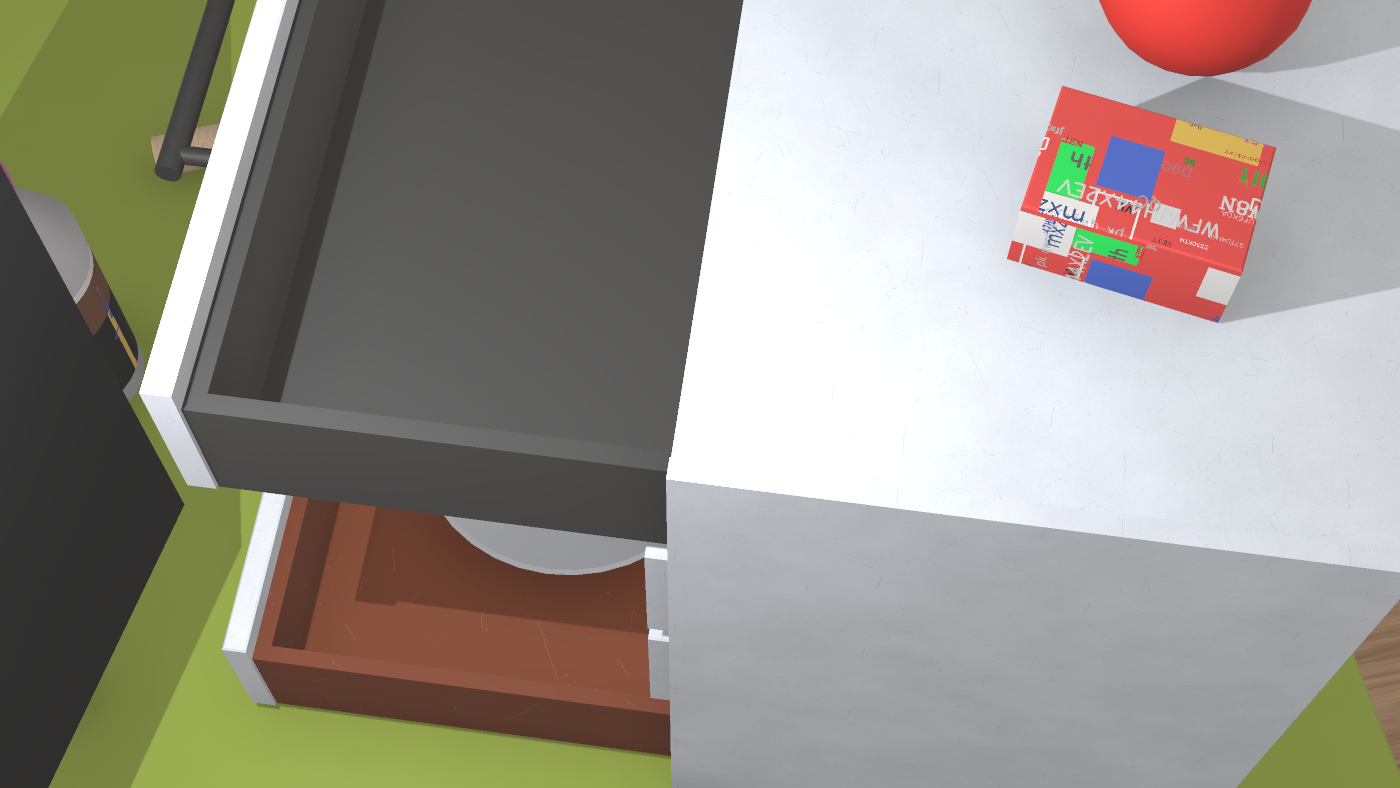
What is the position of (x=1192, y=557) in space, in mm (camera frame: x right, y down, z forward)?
(172, 57, 697)

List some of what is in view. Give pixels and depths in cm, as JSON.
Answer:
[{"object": "box", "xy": [1142, 204], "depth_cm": 70.9}]

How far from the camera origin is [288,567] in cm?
101.3

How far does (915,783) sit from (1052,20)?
0.386m

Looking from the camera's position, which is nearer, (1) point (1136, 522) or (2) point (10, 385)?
(1) point (1136, 522)

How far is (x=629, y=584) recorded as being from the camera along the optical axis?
1.080m

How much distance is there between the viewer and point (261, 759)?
104.6 centimetres

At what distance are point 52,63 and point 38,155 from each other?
69 mm

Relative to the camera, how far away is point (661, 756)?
1048 millimetres

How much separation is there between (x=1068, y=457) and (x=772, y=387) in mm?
108

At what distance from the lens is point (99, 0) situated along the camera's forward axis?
50.18 inches

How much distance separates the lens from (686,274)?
84.3cm

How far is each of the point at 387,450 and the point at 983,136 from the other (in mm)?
257

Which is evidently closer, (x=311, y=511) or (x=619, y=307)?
(x=619, y=307)

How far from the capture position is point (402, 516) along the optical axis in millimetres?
1098

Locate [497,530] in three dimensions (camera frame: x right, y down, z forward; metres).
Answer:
(-0.110, 0.074, 1.078)

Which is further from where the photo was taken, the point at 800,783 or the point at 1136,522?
the point at 800,783

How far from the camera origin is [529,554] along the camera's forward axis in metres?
1.067
